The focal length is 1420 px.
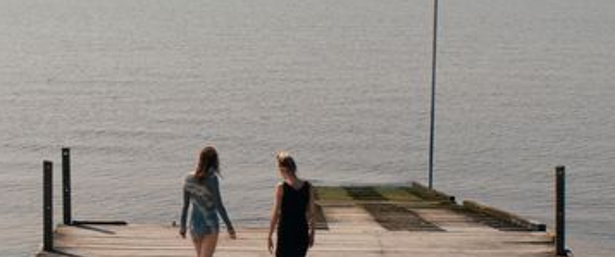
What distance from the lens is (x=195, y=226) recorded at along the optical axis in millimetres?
15429

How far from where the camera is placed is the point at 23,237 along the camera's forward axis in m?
34.8

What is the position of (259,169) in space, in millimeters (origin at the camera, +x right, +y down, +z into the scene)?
(-1511, 1294, 44434)

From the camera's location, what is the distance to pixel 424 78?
68.9m

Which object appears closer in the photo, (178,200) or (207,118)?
(178,200)

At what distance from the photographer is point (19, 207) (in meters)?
38.4

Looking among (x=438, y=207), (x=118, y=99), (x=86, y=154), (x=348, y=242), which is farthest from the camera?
(x=118, y=99)

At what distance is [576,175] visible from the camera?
44.3 meters

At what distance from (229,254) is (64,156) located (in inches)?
127

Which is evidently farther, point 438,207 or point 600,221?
point 600,221

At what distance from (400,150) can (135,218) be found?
13.7 m

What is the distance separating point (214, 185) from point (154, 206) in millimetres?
23813

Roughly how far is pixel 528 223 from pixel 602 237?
15.3 meters

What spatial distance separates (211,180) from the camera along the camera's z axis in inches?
598

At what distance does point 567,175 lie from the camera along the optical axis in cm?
4376

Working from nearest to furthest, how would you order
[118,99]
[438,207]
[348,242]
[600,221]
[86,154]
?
[348,242] → [438,207] → [600,221] → [86,154] → [118,99]

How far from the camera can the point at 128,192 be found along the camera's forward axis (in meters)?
40.7

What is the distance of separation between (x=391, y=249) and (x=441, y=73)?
5229 cm

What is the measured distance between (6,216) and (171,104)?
73.1 feet

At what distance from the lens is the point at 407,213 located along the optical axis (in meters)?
24.9

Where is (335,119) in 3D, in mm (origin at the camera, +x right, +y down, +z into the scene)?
(1061, -332, 55096)

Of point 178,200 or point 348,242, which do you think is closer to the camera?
point 348,242

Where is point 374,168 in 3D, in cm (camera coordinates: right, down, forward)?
(212, 125, 4505)
